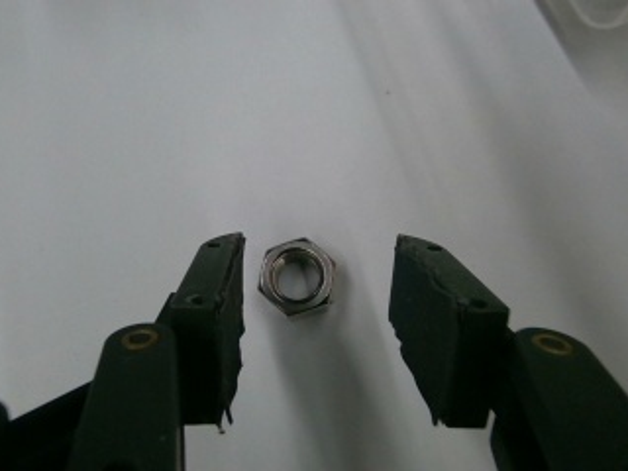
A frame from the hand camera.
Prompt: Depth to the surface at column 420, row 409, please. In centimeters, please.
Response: About 12.1 cm from the camera.

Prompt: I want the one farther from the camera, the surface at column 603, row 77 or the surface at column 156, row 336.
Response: That would be the surface at column 603, row 77.

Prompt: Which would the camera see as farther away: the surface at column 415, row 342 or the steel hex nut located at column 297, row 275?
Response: My answer is the steel hex nut located at column 297, row 275.

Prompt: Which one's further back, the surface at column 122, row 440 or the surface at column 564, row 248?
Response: The surface at column 564, row 248.

